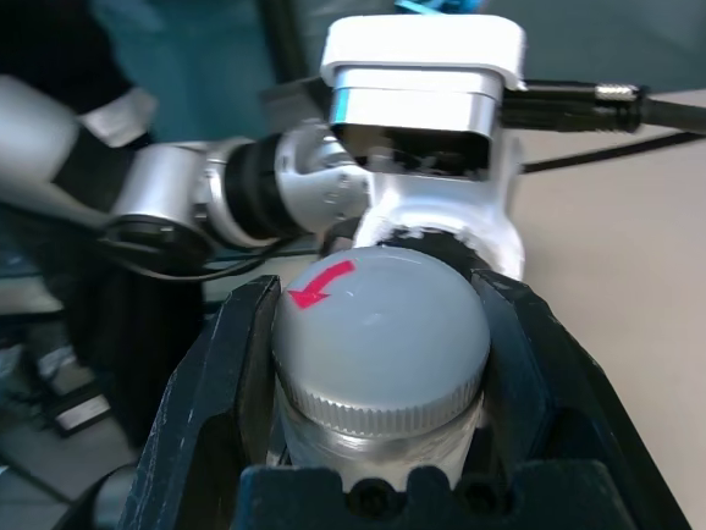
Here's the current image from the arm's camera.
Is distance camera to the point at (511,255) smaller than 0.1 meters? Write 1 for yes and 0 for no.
0
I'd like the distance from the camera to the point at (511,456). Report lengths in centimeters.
9.3 centimeters, roughly.
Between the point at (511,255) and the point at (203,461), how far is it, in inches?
Straight line: 5.8 inches.
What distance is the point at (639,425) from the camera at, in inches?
The camera is 11.2 inches from the point at (639,425).
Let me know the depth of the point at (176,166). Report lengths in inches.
Depth: 11.2 inches.
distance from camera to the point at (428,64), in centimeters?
Roughly 11.8 centimeters.
